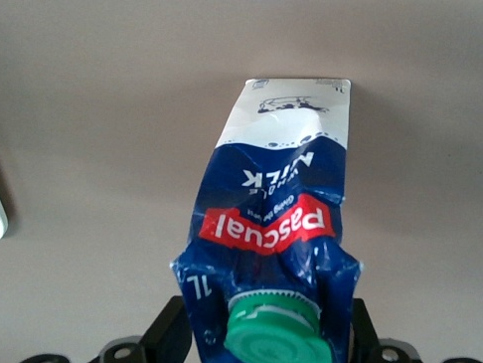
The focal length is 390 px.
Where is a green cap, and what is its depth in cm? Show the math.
Pixel: (274, 324)
Endpoints: (228, 332), (318, 332)
Size in the image = 318 - 228 = 90 px
True size: about 2.8 cm
Depth = focal length * true size / size in the image = 390 * 2.8 / 90 = 12.1 cm
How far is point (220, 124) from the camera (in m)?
0.297
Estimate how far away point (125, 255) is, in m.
0.380
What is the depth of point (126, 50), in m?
0.270
